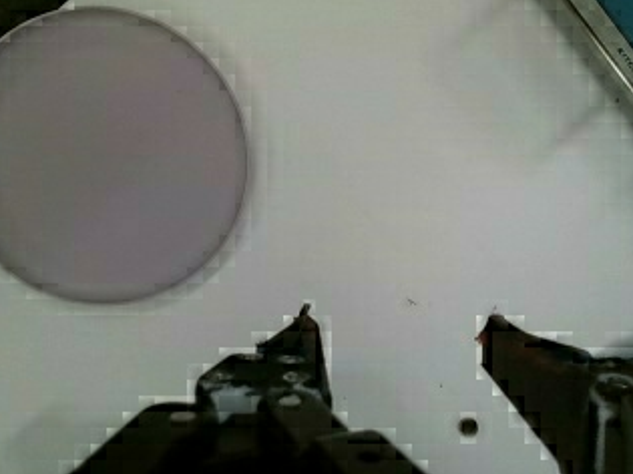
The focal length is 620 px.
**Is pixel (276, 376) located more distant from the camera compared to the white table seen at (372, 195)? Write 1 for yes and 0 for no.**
0

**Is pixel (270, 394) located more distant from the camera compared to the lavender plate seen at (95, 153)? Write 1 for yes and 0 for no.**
0

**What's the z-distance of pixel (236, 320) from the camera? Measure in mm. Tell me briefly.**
Pixel (236, 320) sits 526 millimeters from the camera.

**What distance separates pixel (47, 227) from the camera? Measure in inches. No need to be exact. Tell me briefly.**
From where the picture was taken, pixel (47, 227) is about 19 inches away.

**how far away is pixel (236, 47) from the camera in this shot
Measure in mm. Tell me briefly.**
Seen from the camera, pixel (236, 47) lies at a depth of 522 millimeters.

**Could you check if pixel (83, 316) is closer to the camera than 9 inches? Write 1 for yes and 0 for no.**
0

